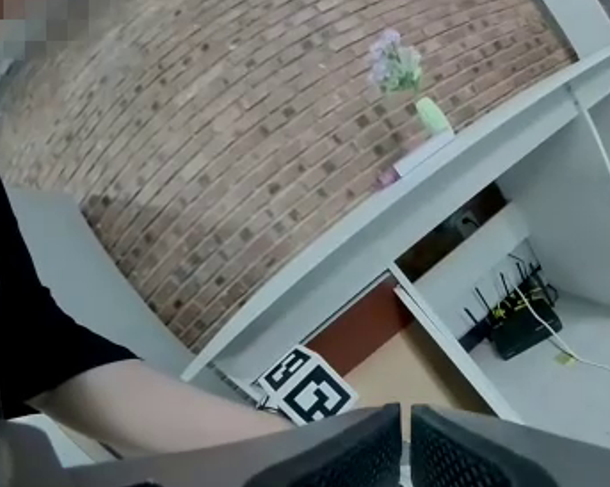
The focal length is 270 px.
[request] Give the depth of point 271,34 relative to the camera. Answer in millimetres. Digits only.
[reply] 935
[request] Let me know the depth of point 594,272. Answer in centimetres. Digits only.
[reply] 51.1
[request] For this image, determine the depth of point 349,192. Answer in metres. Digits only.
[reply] 0.963
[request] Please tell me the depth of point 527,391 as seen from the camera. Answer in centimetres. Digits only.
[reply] 55.9
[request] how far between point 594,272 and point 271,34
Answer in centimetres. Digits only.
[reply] 142.4
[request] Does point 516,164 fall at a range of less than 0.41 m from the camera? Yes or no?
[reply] no
